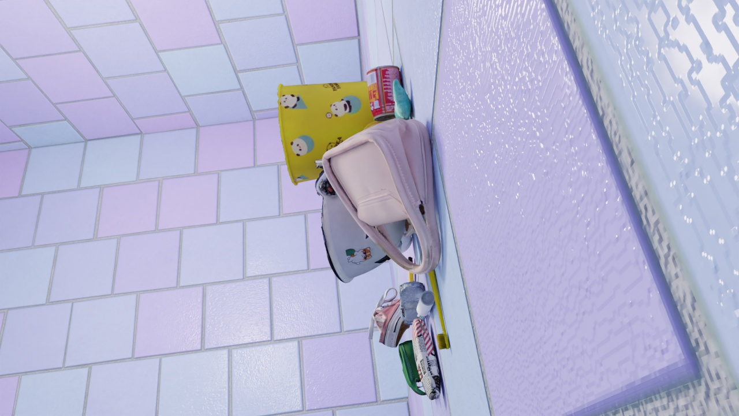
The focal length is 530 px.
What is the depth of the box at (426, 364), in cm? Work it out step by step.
Opposite edges: (415, 318), (435, 398)
True size ≈ 16.0 cm
Size in the image = √((435 - 415)² + (398 - 318)²) = 82 px
Depth = focal length · true size / size in the image = 530 · 16.0 / 82 = 103.4 cm
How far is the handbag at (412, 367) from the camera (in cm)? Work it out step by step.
Opposite edges: (405, 341), (420, 395)
True size ≈ 12.2 cm
Size in the image = √((420 - 405)² + (395 - 341)²) = 56 px
Depth = focal length · true size / size in the image = 530 · 12.2 / 56 = 115.5 cm
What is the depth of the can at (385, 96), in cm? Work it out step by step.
Opposite edges: (382, 66), (389, 119)
True size ≈ 10.4 cm
Size in the image = √((389 - 382)² + (119 - 66)²) = 53 px
Depth = focal length · true size / size in the image = 530 · 10.4 / 53 = 104.0 cm
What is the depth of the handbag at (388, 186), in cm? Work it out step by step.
Opposite edges: (410, 119), (411, 273)
True size ≈ 23.1 cm
Size in the image = √((411 - 410)² + (273 - 119)²) = 154 px
Depth = focal length · true size / size in the image = 530 · 23.1 / 154 = 79.5 cm
